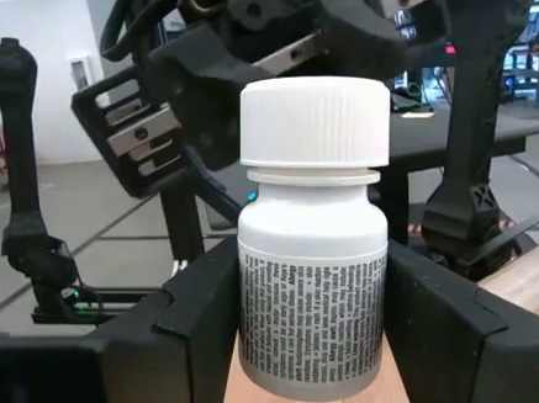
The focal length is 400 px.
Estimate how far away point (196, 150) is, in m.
0.178
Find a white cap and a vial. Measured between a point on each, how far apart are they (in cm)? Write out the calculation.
White cap: pixel (313, 117), depth ≈ 7.7 cm
Vial: pixel (313, 237), depth ≈ 7.8 cm
Gap across the image ≈ 2.3 cm
Depth gap = 7.8 - 7.7 = 0.1 cm
Straight-line distance = √(gap across the image² + depth gap²) = √(2.3² + 0.1²) = 2.3 cm
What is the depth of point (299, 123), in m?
0.077
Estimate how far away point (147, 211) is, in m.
3.607
